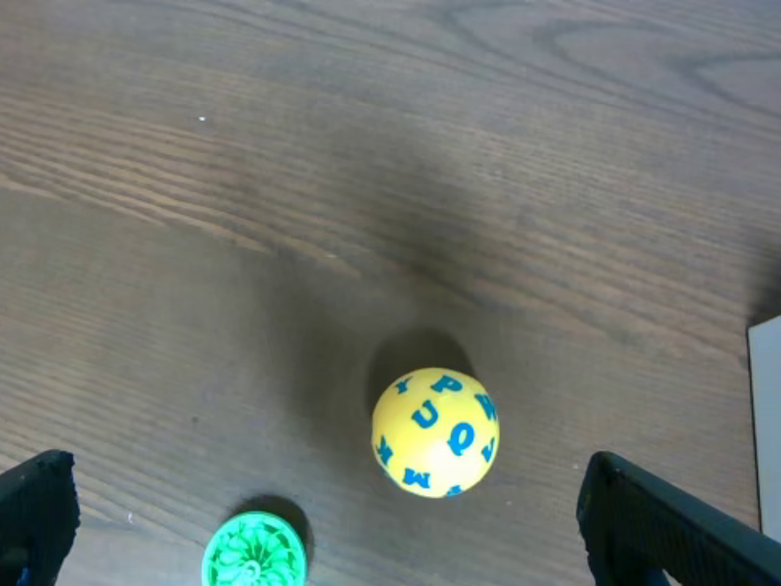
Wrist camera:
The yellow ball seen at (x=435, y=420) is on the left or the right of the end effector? right
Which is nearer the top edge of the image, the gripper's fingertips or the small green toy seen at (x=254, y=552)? the gripper's fingertips
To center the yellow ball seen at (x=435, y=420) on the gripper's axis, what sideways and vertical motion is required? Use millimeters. right 54 millimeters; down 91 millimeters
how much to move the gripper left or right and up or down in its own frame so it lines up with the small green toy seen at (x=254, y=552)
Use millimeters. left 32 millimeters; down 159 millimeters
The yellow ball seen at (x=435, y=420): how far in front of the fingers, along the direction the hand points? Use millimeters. 127 millimeters
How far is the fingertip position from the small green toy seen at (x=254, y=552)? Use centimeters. 19.5 centimeters
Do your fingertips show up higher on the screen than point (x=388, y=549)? yes
